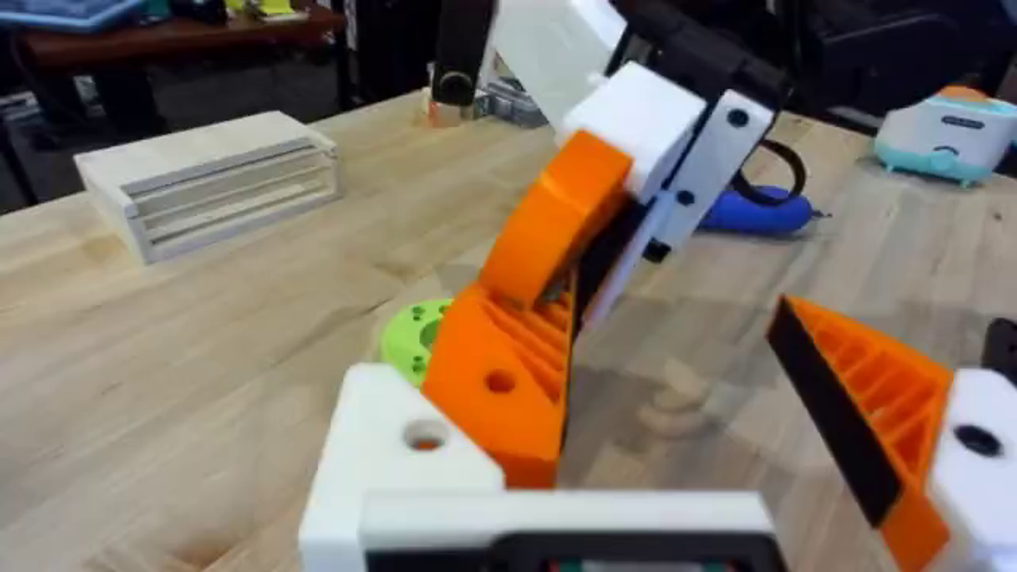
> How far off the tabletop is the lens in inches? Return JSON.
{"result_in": 11.2}
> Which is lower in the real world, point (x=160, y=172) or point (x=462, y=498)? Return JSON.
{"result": "point (x=160, y=172)"}
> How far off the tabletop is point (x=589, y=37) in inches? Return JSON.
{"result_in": 8.7}
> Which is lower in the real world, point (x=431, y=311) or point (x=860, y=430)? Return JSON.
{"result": "point (x=431, y=311)"}
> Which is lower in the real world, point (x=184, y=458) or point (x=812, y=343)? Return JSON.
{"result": "point (x=184, y=458)"}
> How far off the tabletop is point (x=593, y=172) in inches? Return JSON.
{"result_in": 8.5}
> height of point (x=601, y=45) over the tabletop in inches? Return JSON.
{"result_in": 8.7}
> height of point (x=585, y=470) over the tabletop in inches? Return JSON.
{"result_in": 0.0}
